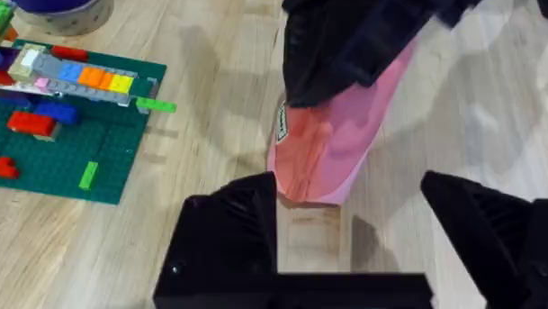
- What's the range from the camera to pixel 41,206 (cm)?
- approx. 28.1 centimeters
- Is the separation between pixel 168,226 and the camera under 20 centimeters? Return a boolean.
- false
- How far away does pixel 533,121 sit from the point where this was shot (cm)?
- approx. 38.9 centimeters
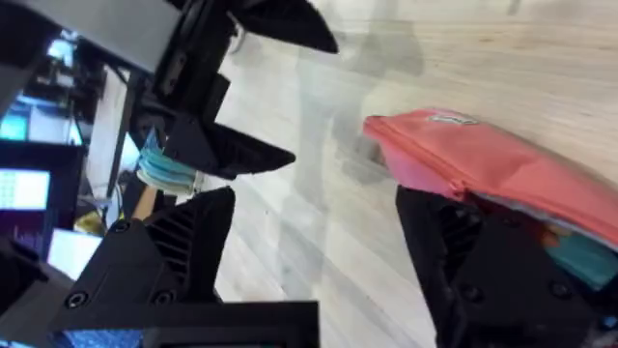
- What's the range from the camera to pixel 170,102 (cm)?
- approx. 29.5 centimeters
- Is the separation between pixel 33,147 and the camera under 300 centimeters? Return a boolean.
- true
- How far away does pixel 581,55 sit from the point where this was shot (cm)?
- approx. 25.8 centimeters
